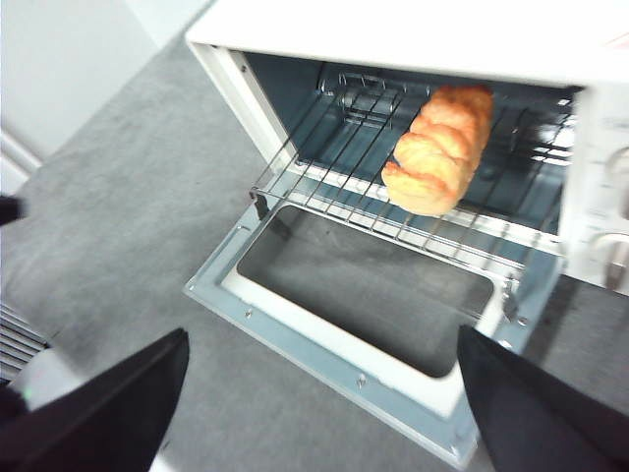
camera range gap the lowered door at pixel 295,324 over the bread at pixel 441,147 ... 6 centimetres
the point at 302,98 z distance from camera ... 45 centimetres
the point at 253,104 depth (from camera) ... 40 centimetres
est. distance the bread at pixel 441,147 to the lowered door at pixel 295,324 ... 18 centimetres
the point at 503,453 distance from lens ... 10 centimetres
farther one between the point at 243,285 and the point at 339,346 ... The point at 243,285
